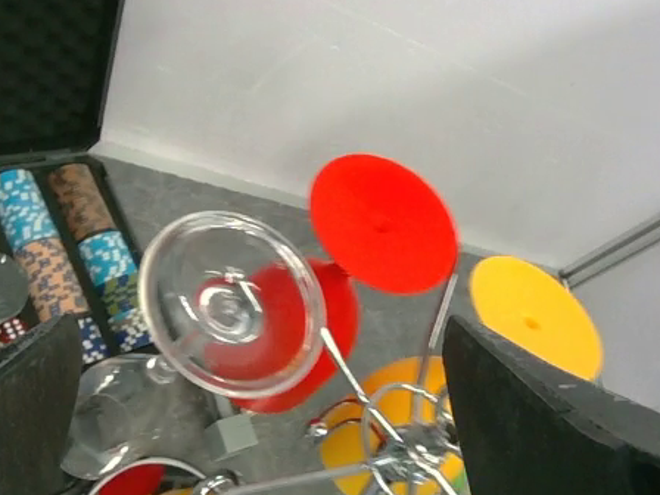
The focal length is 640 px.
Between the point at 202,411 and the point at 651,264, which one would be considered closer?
the point at 202,411

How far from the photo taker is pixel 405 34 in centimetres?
61.7

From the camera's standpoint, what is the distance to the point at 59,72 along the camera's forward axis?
510 millimetres

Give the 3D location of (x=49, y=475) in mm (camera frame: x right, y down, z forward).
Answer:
(-56, 45, 121)

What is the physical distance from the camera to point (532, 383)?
0.105 meters

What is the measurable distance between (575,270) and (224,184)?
1.977ft

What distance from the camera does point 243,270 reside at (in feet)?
0.767

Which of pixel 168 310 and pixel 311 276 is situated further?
pixel 311 276

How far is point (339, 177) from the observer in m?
0.297

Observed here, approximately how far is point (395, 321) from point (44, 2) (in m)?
0.499

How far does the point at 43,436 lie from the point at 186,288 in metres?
0.101

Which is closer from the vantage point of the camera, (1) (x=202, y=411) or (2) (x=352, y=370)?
(1) (x=202, y=411)

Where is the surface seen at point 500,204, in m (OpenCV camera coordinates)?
(0.224, -0.058, 0.874)

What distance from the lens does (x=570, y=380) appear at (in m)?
0.108

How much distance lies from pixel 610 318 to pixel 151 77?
2.468 feet

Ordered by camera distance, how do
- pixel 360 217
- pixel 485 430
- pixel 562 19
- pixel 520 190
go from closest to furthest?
pixel 485 430 < pixel 360 217 < pixel 562 19 < pixel 520 190

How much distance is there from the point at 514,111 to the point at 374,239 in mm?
495

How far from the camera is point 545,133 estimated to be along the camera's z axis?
76.2 centimetres

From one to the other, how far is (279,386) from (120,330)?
1.053 feet

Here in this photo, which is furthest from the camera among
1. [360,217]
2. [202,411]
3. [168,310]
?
[202,411]

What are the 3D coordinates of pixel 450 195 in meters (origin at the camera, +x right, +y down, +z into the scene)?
(0.153, -0.068, 0.843)

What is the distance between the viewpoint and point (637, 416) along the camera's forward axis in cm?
9.3

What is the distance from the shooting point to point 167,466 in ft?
1.655
